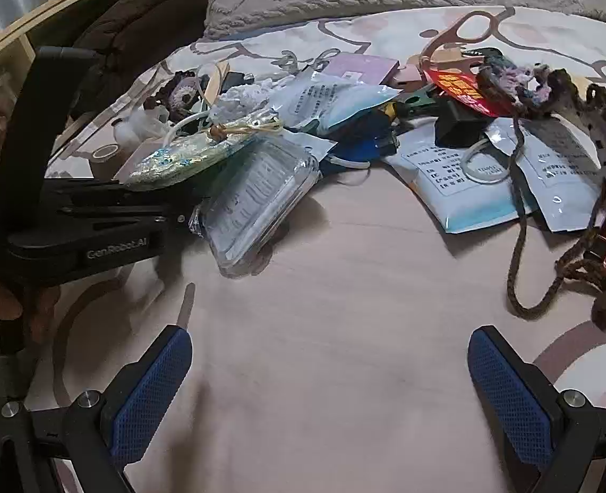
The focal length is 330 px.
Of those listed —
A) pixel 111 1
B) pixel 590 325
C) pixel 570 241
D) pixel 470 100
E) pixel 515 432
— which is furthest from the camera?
pixel 111 1

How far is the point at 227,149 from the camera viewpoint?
17.8 cm

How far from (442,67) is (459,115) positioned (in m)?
0.089

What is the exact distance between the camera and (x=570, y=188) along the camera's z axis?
0.117 m

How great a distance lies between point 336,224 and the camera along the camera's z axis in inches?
6.57

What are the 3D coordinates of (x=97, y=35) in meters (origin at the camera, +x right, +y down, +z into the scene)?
(-0.418, -0.404, 0.455)

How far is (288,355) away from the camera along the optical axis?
0.414 ft

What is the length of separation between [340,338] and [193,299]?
0.270 ft

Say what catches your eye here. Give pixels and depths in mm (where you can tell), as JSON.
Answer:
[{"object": "pouch", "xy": [191, 150], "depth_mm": 181}, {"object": "clear case", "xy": [260, 198]}]

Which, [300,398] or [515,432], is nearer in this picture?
[515,432]

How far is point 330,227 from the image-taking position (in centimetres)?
16.7

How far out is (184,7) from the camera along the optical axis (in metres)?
0.597

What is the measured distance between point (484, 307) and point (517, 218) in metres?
0.051

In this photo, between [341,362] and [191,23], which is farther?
[191,23]

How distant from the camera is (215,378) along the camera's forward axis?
0.128 m

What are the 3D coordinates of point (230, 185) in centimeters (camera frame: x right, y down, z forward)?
(-4.2, -3.5, 18.3)

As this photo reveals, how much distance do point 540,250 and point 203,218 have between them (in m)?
0.178

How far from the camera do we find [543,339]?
94 mm
